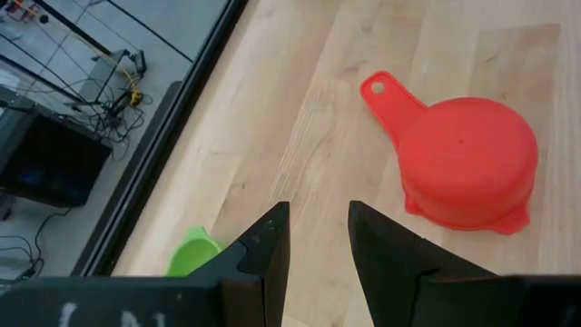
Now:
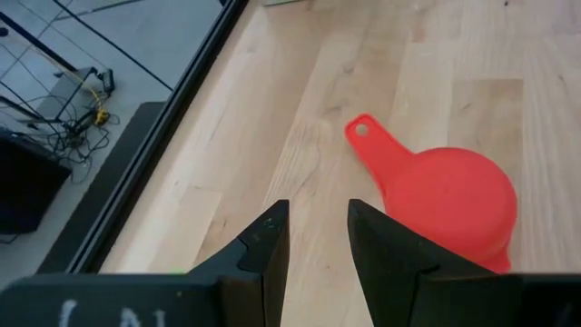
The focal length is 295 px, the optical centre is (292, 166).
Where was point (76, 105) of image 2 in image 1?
[113, 87]
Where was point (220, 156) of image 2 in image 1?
[239, 122]
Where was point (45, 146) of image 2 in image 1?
[88, 127]
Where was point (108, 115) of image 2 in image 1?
[141, 96]
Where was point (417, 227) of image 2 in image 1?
[427, 178]
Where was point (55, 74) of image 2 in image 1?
[93, 58]
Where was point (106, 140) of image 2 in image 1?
[141, 119]
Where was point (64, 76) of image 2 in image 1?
[101, 60]
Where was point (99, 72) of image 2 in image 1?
[131, 54]
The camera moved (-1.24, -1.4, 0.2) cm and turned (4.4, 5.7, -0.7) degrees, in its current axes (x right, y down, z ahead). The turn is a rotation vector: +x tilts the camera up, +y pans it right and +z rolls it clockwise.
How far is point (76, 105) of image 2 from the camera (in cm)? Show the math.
In image 1: (113, 87)
Lens distortion: small
Without the rotation = (113, 87) rotated by (-4.4, -5.7, 0.7) degrees = (75, 104)
Parallax in x = 75 - 76 = -1 px, too small to triangulate
Depth: about 229.2 cm
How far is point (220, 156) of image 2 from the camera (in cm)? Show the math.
In image 1: (239, 122)
Lens distortion: small
Without the rotation = (239, 122) rotated by (-4.4, -5.7, 0.7) degrees = (209, 143)
Parallax in y = 143 - 156 = -13 px
Pixels from centre = 143 - 166 = -23 px
Depth = (focal length * move down - pixels from centre * move ahead) / parallax = (295 * (-1.4) - (-23) * 0.2) / (-13) = (-413 - (-4.6)) / (-13) = -408.4 / (-13) = 31.4 cm
